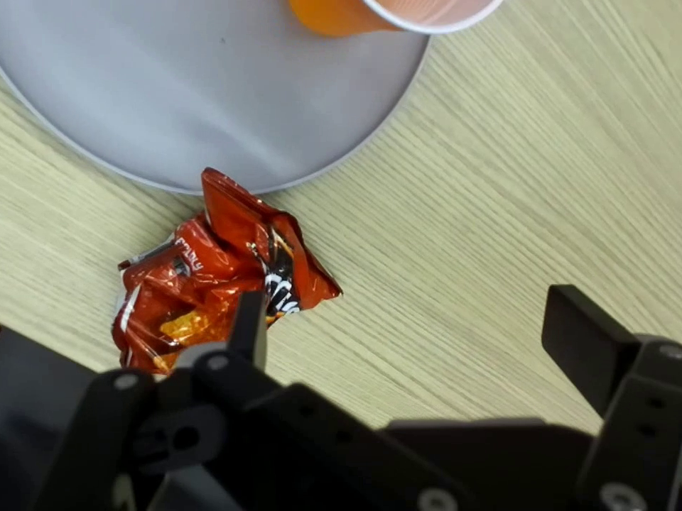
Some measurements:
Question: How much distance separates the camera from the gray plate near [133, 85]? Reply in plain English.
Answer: The gray plate near [133, 85] sits 285mm from the camera.

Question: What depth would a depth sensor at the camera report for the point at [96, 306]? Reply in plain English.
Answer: The point at [96, 306] sits 313mm from the camera.

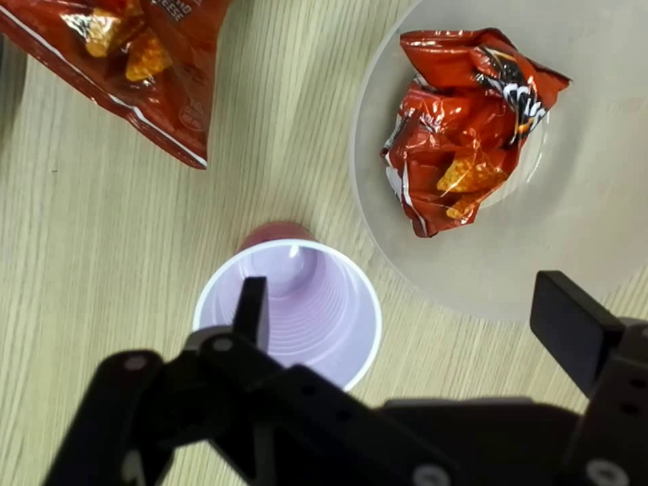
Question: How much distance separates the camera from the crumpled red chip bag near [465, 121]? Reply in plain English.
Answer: The crumpled red chip bag near [465, 121] sits 304mm from the camera.

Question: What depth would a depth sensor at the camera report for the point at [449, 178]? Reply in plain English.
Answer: The point at [449, 178] sits 316mm from the camera.

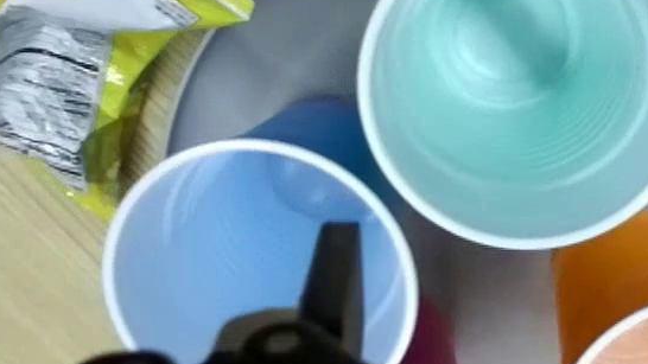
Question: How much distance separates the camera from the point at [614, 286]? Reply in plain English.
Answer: The point at [614, 286] sits 280mm from the camera.

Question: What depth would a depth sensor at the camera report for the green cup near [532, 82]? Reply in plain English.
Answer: The green cup near [532, 82] sits 346mm from the camera.

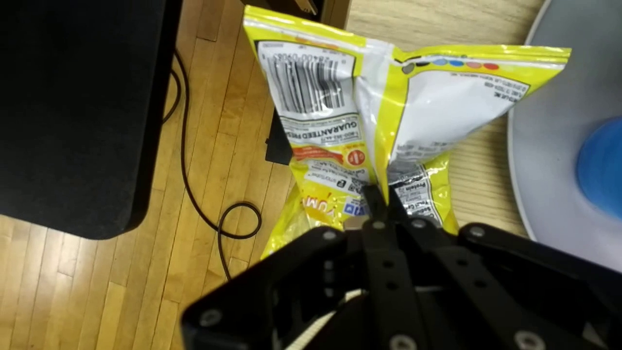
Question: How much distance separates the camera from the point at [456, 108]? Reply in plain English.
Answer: The point at [456, 108] sits 141mm from the camera.

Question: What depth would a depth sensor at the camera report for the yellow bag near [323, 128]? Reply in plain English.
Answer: The yellow bag near [323, 128] sits 154mm from the camera.

